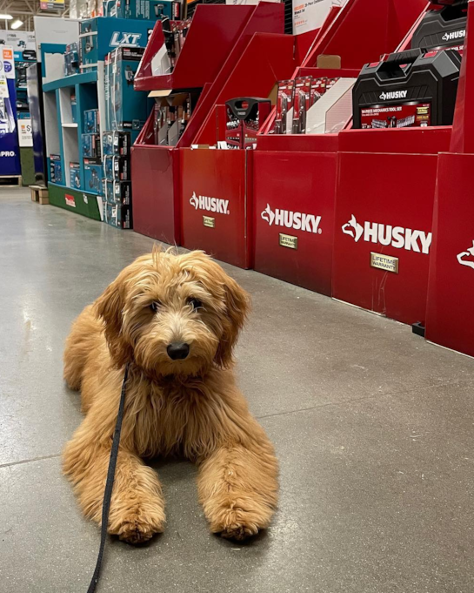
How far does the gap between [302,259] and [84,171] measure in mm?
4360

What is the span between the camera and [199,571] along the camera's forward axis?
146 cm

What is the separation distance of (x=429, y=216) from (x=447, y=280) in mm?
396

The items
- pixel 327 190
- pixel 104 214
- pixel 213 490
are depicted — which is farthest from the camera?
pixel 104 214

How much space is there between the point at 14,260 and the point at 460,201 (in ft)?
11.7

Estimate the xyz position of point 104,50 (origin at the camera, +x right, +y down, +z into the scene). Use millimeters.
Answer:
(-1458, -2713, 6950)

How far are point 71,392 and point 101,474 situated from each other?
88cm

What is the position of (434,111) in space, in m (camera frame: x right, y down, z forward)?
(0.96, -0.91, 3.14)

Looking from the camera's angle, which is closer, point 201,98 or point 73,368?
point 73,368

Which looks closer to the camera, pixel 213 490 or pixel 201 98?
pixel 213 490

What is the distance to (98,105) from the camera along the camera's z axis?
7.22 m

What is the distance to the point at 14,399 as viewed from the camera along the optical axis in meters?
2.48

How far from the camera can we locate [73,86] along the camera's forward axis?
7.96m

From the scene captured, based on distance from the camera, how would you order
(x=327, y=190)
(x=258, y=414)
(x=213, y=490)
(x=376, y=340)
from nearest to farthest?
(x=213, y=490) → (x=258, y=414) → (x=376, y=340) → (x=327, y=190)

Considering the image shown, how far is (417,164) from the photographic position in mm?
3190

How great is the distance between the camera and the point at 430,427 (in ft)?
7.34

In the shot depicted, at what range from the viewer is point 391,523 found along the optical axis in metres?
1.66

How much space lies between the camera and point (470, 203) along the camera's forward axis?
279cm

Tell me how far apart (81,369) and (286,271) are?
2182mm

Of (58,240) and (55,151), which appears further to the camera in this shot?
(55,151)

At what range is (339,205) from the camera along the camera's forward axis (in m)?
3.73

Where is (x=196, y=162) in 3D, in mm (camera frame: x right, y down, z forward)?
(-342, -1115, 5284)

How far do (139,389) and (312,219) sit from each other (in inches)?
95.6
